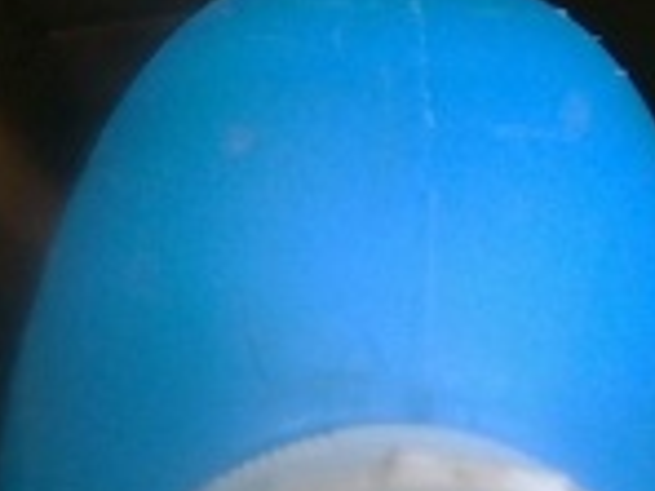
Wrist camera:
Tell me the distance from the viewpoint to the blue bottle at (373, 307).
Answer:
2.8 inches
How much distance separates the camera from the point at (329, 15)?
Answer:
3.3 inches
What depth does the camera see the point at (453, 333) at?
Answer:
2.8 inches
